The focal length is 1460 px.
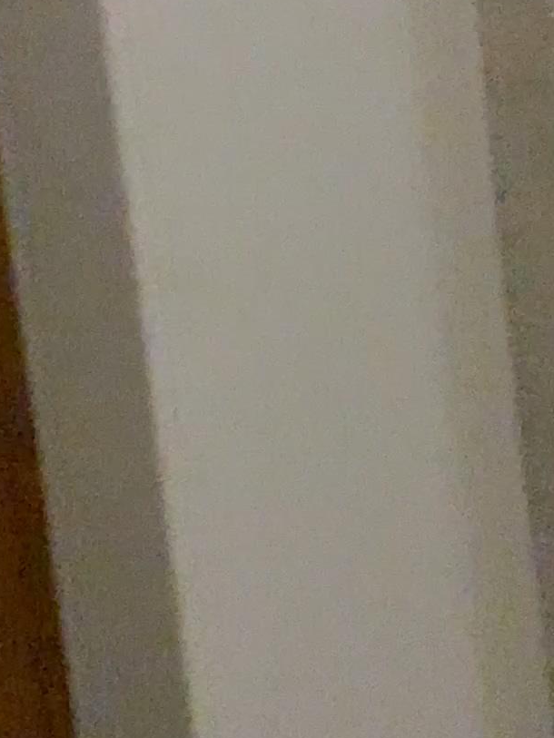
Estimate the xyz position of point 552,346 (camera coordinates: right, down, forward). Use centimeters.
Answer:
(31, -3, 163)

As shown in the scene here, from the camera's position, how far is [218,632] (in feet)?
4.91

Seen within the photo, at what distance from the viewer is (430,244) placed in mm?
1645

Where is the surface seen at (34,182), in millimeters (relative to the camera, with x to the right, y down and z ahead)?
(-243, -187, 1453)

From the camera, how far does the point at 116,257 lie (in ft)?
4.57

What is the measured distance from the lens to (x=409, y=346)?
1640mm

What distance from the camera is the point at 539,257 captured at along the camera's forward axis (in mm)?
1617

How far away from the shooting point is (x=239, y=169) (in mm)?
1468

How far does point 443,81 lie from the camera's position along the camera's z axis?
1.63 metres

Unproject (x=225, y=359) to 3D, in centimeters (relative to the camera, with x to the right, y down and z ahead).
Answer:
(-5, -1, 148)

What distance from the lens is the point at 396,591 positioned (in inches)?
65.2

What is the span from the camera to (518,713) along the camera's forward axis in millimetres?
1784
